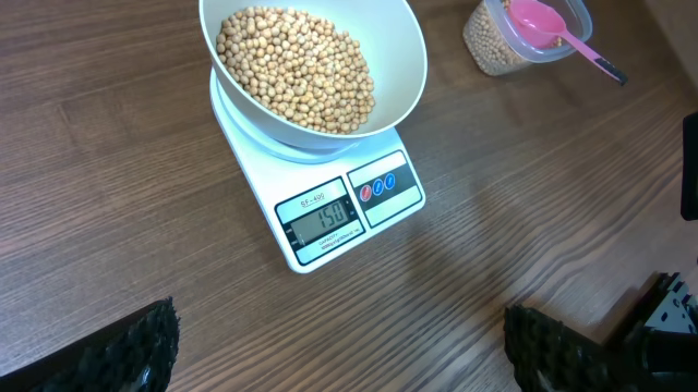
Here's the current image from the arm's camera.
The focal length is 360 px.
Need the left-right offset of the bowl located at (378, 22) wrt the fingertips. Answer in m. Roughly 0.025m right.
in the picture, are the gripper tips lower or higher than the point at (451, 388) The gripper tips are higher in the picture.
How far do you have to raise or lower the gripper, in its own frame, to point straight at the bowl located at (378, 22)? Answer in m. The gripper's vertical error to the bowl located at (378, 22), expressed in its own frame, is 0.074m up.
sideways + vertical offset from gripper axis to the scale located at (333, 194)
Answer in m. It's 0.014m left and 0.061m down in the gripper's frame.
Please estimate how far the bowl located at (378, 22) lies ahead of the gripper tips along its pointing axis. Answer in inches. About 10.6in along the axis.
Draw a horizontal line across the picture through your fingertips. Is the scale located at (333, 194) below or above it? The scale located at (333, 194) appears above the fingertips in the picture.
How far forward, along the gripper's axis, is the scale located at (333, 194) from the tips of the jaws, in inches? It's 8.1in.
